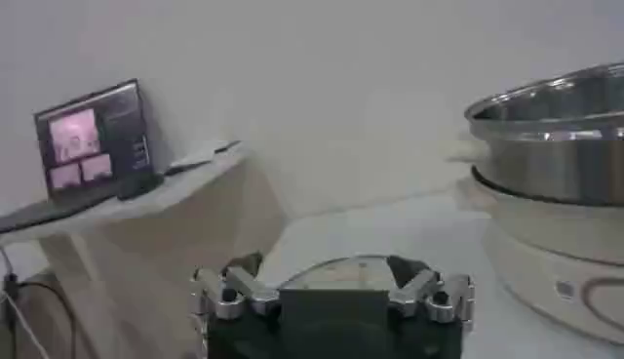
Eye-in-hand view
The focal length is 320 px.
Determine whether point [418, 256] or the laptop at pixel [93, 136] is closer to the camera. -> point [418, 256]
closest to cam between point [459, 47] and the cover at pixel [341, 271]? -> the cover at pixel [341, 271]
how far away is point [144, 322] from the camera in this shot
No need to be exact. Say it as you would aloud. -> one thousand ninety-three millimetres
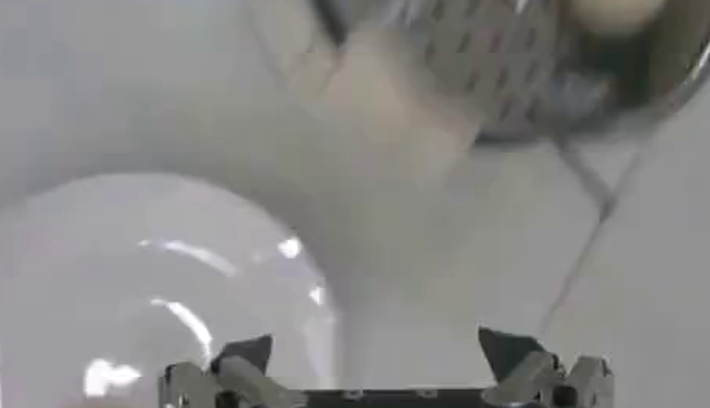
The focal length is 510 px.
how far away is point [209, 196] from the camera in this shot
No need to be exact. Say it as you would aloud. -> three hundred ninety-six millimetres
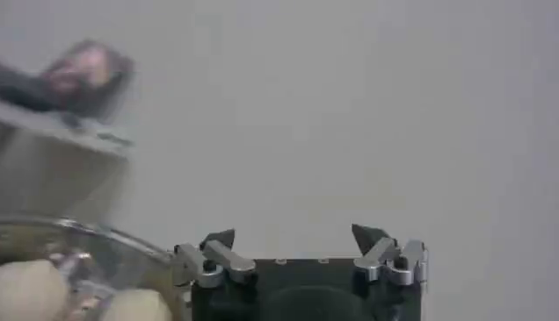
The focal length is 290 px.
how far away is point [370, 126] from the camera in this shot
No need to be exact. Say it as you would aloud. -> five hundred sixty-two millimetres
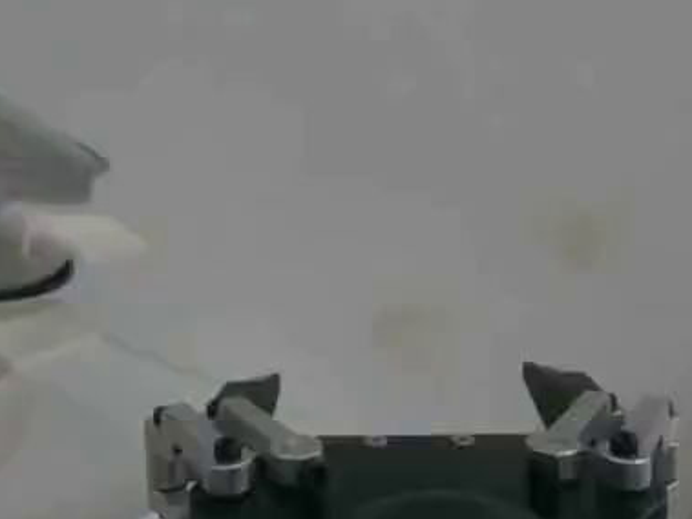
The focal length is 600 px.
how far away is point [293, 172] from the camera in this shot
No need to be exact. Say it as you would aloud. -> six hundred seventy-seven millimetres
